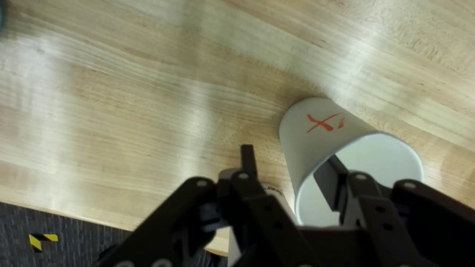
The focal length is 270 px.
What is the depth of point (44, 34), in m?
0.19
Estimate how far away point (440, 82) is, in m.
0.23
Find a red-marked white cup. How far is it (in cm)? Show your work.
Position in the image: (319, 144)
Endpoints: (288, 168), (407, 144)
Span in pixels = sqrt((407 - 288)^2 + (168 - 144)^2) = 121 px
True span ≈ 6.7 cm
Distance = focal length * true span / span in pixels = 270 * 6.7 / 121 = 15.0 cm
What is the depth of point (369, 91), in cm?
22.4
